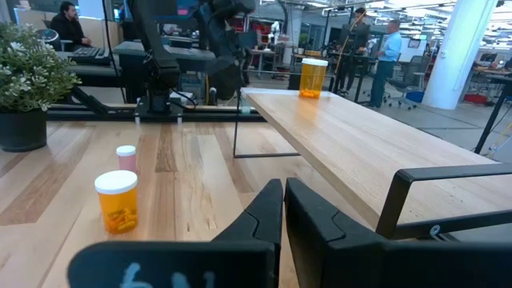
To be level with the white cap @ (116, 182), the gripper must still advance 17 cm.
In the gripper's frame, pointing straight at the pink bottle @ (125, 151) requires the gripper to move down.
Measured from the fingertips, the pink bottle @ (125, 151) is 35 cm away.
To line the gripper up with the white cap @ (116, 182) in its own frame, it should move 18 cm left and 9 cm down.
